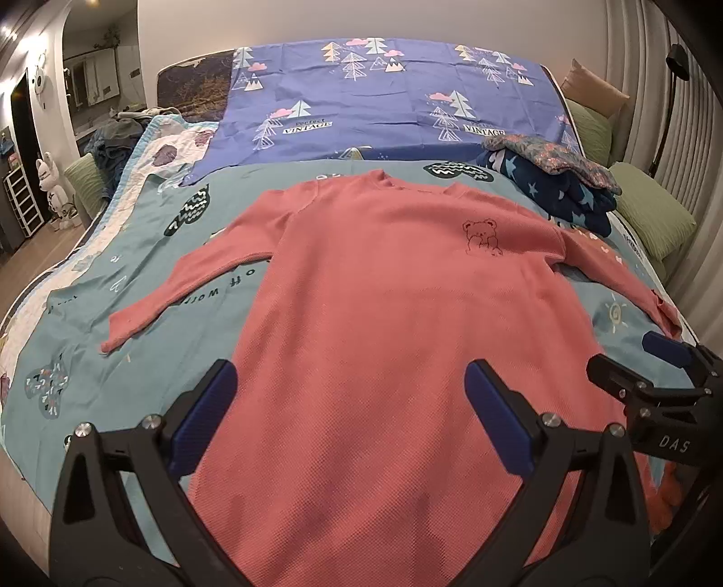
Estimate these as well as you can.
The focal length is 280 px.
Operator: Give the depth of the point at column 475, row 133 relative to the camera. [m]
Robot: 0.75m
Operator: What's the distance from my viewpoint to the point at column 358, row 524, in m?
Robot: 0.11m
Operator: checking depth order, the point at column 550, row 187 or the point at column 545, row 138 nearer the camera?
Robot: the point at column 550, row 187
